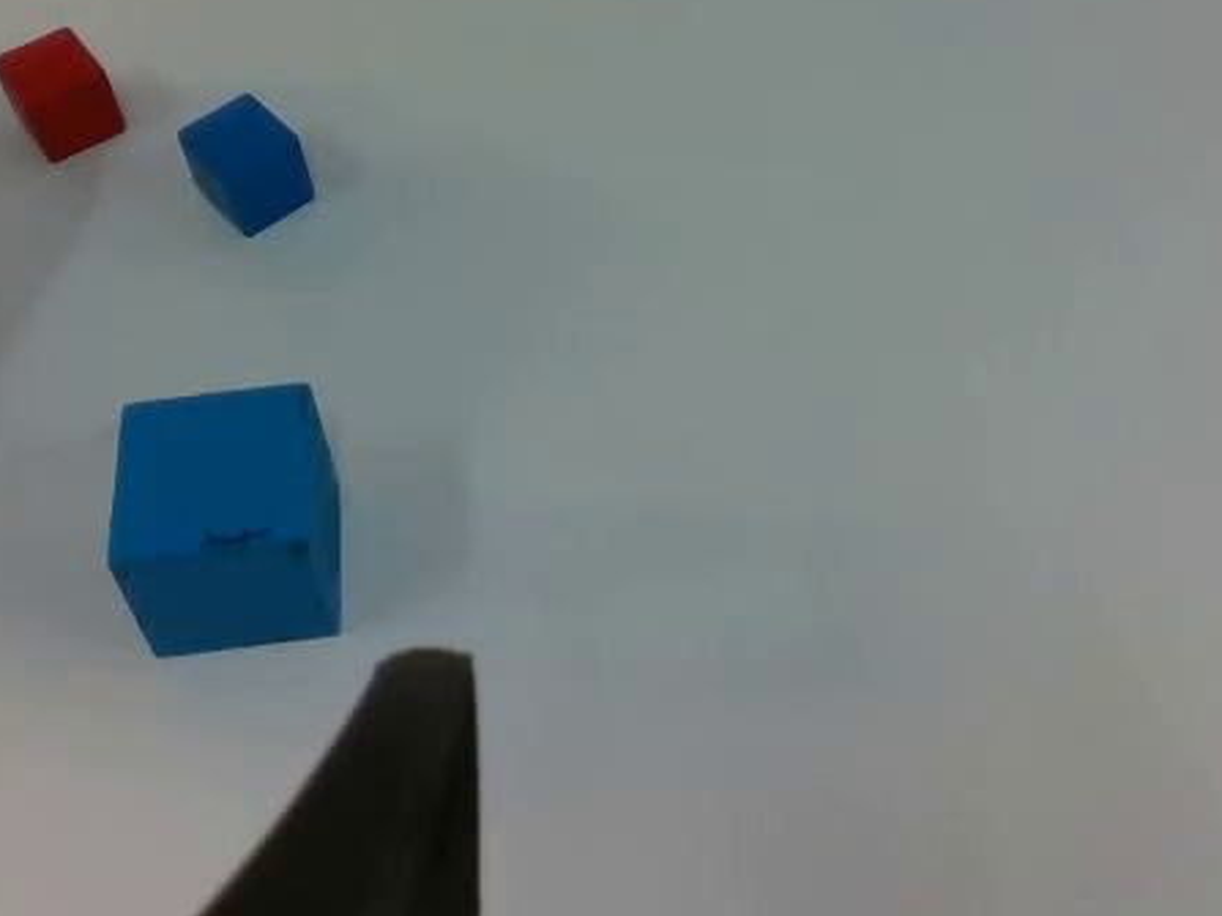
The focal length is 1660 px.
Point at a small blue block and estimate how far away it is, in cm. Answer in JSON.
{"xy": [247, 159], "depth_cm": 52.5}
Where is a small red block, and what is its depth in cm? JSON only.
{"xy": [61, 94], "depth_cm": 55.3}
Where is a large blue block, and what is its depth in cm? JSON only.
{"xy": [225, 518], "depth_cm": 41.1}
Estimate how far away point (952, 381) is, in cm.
48.4
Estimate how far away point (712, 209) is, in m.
0.54
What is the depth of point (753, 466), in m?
0.47
